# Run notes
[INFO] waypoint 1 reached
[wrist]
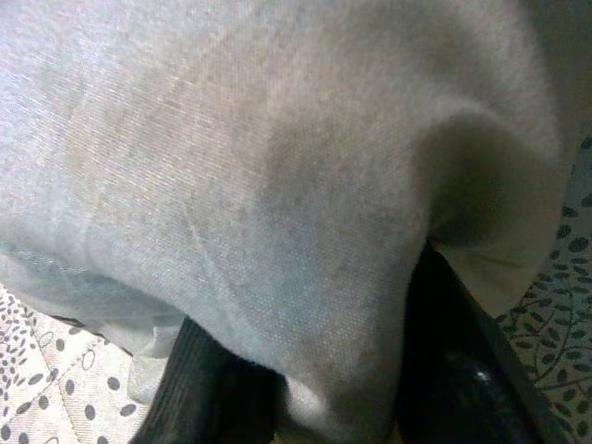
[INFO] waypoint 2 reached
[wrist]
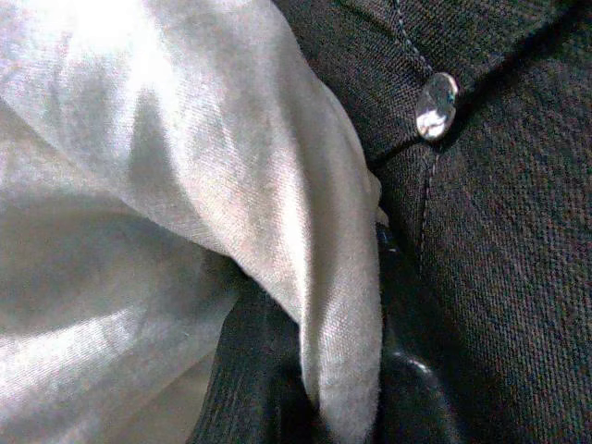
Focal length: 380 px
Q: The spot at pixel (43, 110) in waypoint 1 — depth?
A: The camera is 6.1 centimeters from the spot at pixel (43, 110) in waypoint 1.
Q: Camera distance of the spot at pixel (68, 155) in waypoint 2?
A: Maybe 6.0 centimeters.
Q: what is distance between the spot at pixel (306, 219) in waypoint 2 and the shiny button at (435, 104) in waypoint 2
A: 3.9 centimeters or so.
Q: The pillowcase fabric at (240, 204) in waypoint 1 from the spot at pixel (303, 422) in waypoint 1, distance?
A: Just about 3.7 centimeters.
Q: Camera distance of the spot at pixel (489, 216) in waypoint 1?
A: The spot at pixel (489, 216) in waypoint 1 sits about 7.1 centimeters away.
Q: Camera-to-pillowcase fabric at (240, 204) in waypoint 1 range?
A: About 5.3 centimeters.
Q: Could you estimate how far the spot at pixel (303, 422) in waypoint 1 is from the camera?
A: 6.1 centimeters.
